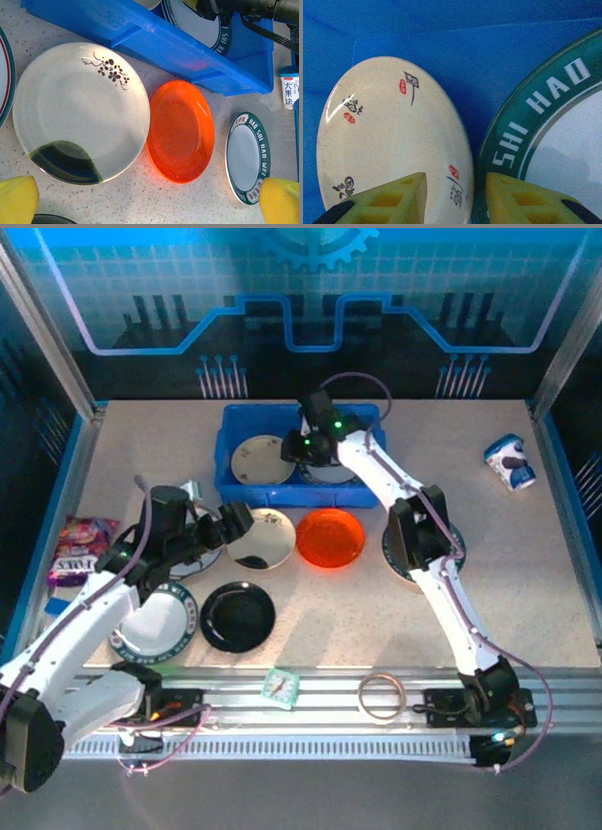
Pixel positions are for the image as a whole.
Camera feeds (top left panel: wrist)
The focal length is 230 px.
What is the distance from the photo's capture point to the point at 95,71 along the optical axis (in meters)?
0.261

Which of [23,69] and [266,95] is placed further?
[266,95]

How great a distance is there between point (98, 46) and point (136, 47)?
4.8 cm

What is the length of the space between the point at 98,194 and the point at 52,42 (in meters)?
0.176

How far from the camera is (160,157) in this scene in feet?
1.026

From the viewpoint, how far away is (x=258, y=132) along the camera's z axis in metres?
0.499

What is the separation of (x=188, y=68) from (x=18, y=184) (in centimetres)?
27.1

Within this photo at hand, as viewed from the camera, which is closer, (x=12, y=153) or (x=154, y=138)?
(x=12, y=153)

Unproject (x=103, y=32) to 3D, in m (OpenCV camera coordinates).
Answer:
(-0.050, -0.087, 0.241)

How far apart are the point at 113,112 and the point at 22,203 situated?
0.642ft

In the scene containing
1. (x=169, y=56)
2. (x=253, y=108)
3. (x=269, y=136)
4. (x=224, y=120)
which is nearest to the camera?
(x=169, y=56)

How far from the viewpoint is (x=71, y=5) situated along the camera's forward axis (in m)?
0.195

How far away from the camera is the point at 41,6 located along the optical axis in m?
0.206

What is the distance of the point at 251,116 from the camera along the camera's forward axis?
0.474 meters

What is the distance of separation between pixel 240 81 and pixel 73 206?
263mm

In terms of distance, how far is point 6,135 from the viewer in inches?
7.94

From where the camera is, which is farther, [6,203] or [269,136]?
[269,136]

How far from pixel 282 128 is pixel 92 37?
0.582m

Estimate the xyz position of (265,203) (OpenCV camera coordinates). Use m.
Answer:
(0.046, 0.037, 0.091)

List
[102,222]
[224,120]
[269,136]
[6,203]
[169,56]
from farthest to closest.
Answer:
[269,136]
[224,120]
[169,56]
[102,222]
[6,203]

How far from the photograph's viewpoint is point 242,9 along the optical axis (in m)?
0.256

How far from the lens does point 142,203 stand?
0.293 m

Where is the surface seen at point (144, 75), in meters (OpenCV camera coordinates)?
(-0.007, -0.052, 0.318)
